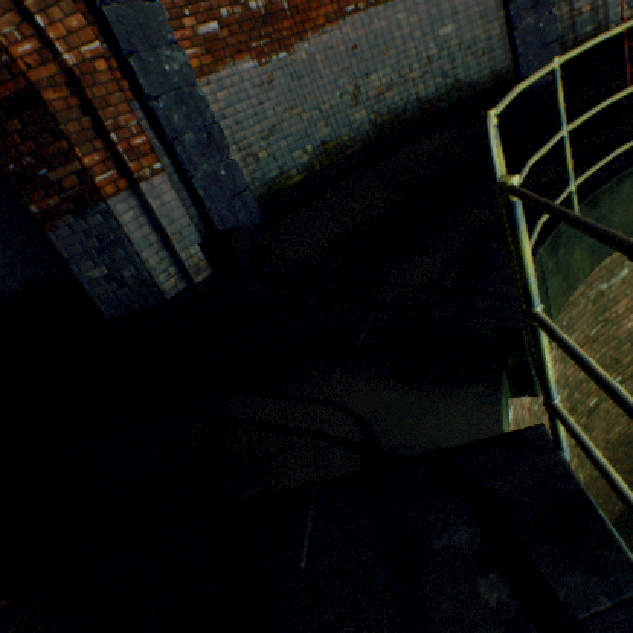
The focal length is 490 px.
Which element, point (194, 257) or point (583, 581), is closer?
point (583, 581)

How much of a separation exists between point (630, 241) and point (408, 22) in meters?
7.16

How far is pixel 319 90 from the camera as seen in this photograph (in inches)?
260

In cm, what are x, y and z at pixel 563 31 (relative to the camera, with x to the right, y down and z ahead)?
(377, -431, 740)

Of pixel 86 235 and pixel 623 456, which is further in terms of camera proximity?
pixel 623 456

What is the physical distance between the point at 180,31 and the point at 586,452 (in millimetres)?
5641

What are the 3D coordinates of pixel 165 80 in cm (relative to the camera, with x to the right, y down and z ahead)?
(-145, -230, 512)

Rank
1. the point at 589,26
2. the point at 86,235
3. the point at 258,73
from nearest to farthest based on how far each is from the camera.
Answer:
the point at 86,235 < the point at 258,73 < the point at 589,26

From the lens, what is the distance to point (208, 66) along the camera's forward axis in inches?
224

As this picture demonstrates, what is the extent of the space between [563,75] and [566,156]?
457cm

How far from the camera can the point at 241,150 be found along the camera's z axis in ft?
19.7

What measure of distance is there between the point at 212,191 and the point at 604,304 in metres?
4.59

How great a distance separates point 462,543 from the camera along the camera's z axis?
6.12 feet

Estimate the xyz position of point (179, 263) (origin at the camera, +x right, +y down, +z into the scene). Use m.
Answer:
(-1.41, -0.54, 5.30)

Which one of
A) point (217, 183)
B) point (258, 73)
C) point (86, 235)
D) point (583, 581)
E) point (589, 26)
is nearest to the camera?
point (583, 581)

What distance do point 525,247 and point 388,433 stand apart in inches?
69.0

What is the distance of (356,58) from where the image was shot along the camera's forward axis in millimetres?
6795

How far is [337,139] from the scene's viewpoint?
6863 mm

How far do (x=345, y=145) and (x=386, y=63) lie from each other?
50.8 inches

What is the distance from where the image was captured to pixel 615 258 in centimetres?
526

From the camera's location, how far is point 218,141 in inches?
219

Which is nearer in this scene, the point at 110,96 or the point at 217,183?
the point at 110,96

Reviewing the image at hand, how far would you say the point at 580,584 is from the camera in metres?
1.54
